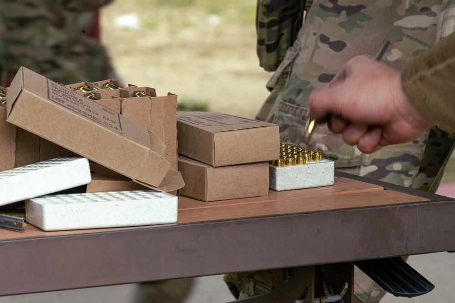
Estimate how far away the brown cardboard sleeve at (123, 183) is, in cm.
147.3
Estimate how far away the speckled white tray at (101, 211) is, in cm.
141.2
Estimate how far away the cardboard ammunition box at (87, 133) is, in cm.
143.3
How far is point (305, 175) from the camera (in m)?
1.549
